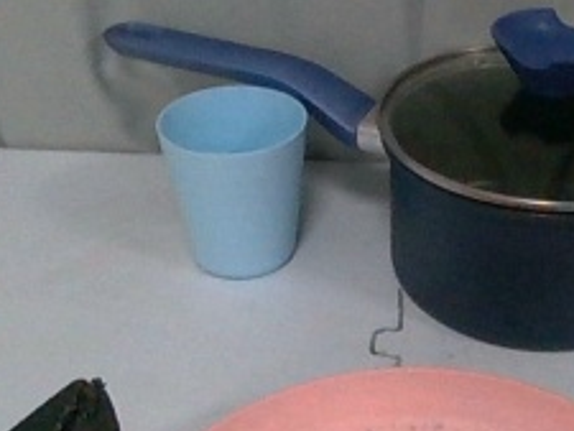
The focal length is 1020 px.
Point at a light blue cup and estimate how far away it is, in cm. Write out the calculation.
Position in the image: (248, 212)
Opposite edges: (230, 85), (230, 276)
Apparent span = 276 - 85 = 191 px
Real span: about 10.4 cm
Depth = focal length * real span / apparent span = 1020 * 10.4 / 191 = 55.5 cm
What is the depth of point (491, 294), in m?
0.493
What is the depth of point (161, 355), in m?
0.501
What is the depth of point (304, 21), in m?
0.581
